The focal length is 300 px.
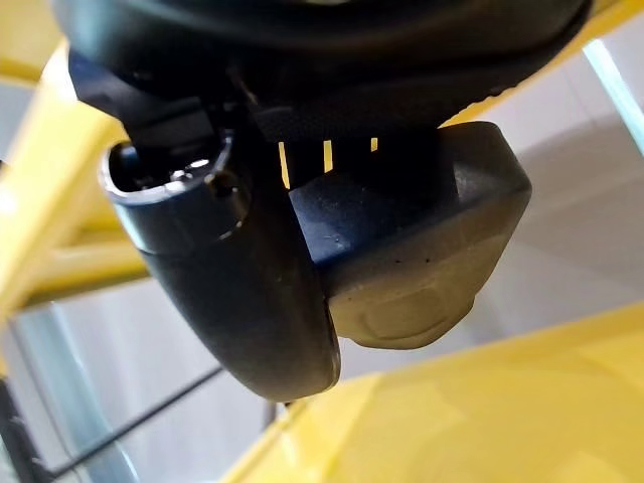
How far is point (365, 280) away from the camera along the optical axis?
0.076 metres

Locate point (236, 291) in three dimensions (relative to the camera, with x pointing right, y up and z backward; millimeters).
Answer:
(-17, -9, -63)

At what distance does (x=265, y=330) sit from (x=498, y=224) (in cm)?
6.4

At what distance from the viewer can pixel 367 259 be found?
0.244ft

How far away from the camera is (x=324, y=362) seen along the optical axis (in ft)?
0.274

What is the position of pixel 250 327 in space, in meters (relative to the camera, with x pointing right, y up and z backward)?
(-0.016, -0.017, -0.068)

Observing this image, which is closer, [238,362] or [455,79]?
[455,79]

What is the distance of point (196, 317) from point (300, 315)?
0.022 m

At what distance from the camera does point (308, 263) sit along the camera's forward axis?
7.0 centimetres

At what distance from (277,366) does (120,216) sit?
0.160 feet

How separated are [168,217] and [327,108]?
0.034m

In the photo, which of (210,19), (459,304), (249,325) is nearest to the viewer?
(210,19)

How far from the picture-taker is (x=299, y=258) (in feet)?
0.222

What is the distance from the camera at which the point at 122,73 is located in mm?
47

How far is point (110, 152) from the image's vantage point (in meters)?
0.055

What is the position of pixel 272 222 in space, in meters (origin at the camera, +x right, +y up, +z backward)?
(-0.010, 0.005, -0.061)

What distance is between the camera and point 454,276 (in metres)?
0.087

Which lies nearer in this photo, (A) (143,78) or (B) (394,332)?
(A) (143,78)

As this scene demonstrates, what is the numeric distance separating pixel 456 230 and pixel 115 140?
18.0 centimetres

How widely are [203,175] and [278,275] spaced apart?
2.4 cm

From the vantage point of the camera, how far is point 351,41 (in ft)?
0.149

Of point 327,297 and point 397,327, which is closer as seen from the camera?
point 327,297

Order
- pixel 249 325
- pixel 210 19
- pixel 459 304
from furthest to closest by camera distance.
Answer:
pixel 459 304 > pixel 249 325 > pixel 210 19
